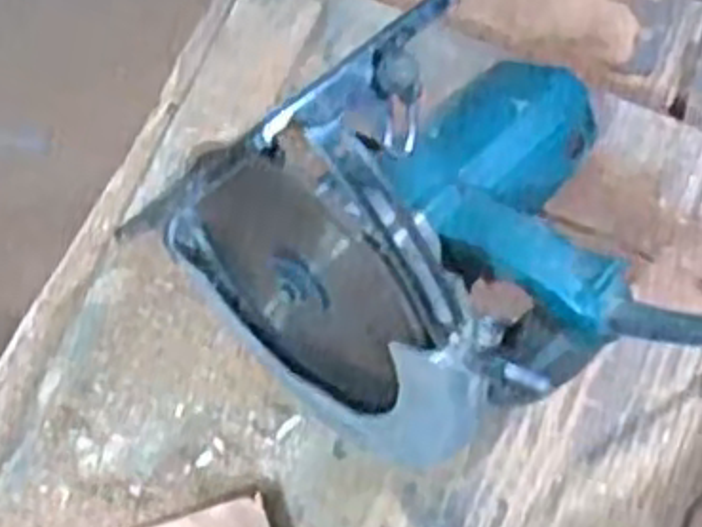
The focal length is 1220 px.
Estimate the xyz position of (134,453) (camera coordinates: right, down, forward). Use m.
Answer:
(-0.130, 0.114, 0.724)

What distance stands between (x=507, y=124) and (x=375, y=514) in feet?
0.777

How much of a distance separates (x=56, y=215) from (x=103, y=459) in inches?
41.13

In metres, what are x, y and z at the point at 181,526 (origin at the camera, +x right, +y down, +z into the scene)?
(-0.096, 0.148, 0.685)

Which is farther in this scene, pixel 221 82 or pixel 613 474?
pixel 221 82

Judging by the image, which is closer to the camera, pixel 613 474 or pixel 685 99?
pixel 613 474

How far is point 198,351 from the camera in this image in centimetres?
74.0

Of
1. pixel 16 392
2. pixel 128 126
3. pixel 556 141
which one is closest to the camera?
pixel 556 141

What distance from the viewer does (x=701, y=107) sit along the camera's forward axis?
0.805m

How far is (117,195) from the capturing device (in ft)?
2.604

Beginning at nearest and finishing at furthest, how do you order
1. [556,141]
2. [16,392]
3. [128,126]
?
[556,141] < [16,392] < [128,126]

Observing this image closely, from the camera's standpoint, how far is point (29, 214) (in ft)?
5.615

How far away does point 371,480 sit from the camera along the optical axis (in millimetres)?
718

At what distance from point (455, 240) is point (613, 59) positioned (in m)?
0.274

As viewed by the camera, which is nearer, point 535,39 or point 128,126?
point 535,39

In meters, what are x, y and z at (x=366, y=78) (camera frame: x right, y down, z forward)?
(0.007, -0.082, 0.538)

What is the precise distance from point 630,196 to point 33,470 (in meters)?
0.399

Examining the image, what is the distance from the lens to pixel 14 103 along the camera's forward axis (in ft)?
5.619

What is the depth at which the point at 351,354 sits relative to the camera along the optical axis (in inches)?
26.59

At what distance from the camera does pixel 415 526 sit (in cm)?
71.4

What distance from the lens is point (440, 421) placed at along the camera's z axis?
23.55 inches

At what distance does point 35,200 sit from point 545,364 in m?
1.232

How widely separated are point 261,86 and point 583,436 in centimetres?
29.8
